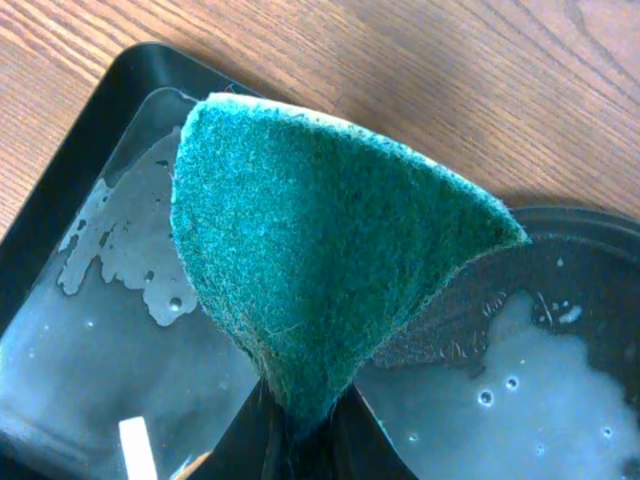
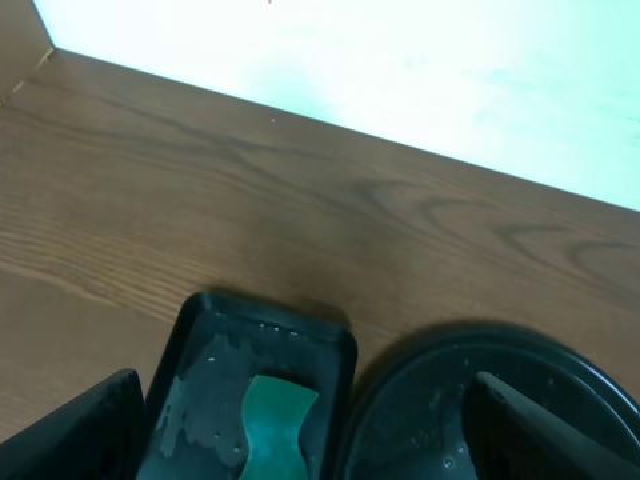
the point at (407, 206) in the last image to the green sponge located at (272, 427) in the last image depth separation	165 millimetres.
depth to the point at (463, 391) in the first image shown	288 millimetres.
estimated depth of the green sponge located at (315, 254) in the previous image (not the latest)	73 millimetres.
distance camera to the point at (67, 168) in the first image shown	247 millimetres.
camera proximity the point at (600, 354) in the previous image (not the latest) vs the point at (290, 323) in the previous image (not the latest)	The point at (290, 323) in the previous image (not the latest).
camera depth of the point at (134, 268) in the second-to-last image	273 millimetres.
